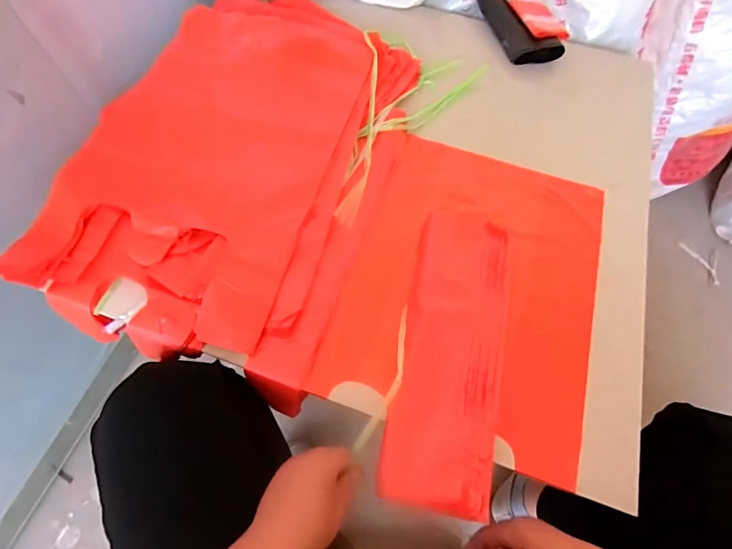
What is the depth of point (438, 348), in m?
0.471
